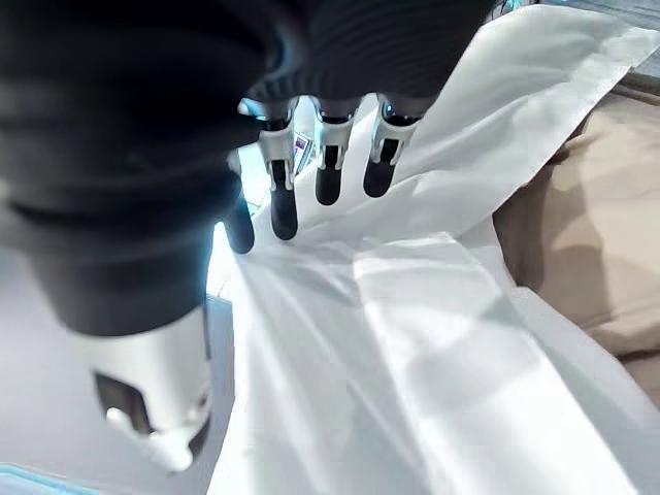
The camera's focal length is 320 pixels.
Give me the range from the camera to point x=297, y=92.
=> It's roughly 3 inches from the lens.
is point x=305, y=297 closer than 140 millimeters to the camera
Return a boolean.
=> false
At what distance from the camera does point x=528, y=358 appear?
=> Depth: 6 inches.
